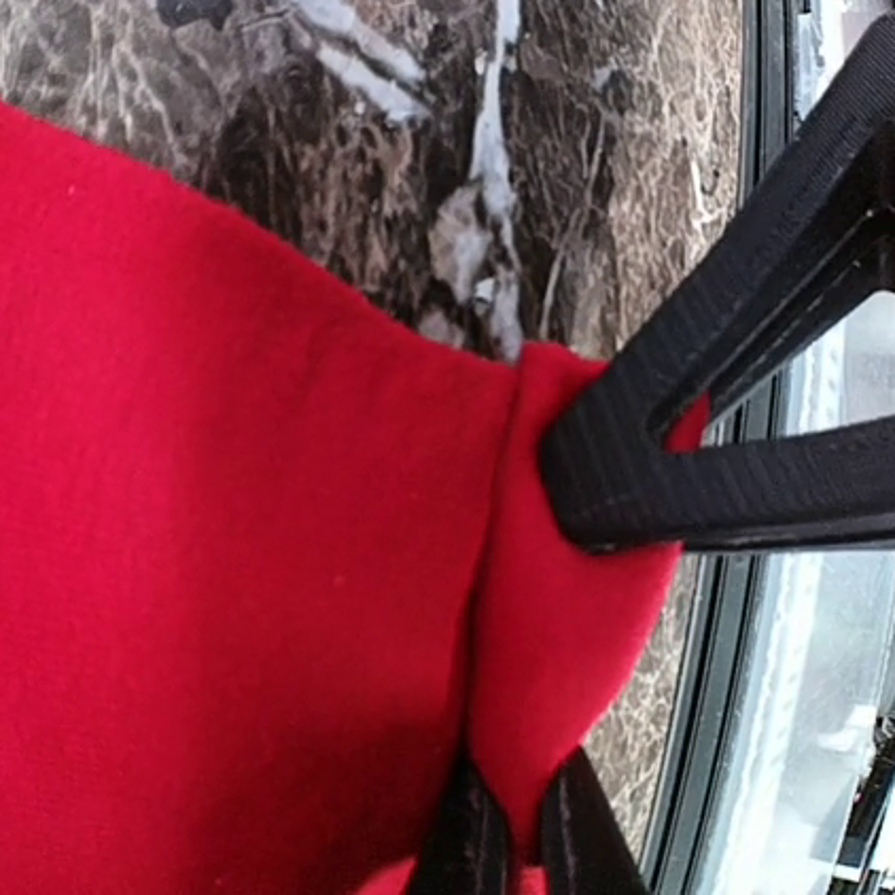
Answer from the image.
on the wrist cam picture how far up or down is the red sock at 121,514 from where the fingers aim
[inches] Use a full sentence.
Answer:
Relative to where the jaws point in the wrist view, the red sock at 121,514 is 2.1 in up.
Right or left: which way to slide the gripper toward the red sock at 121,514? Use a full sentence.
Answer:
Aligning the TCP with the red sock at 121,514 requires a shift to the left.
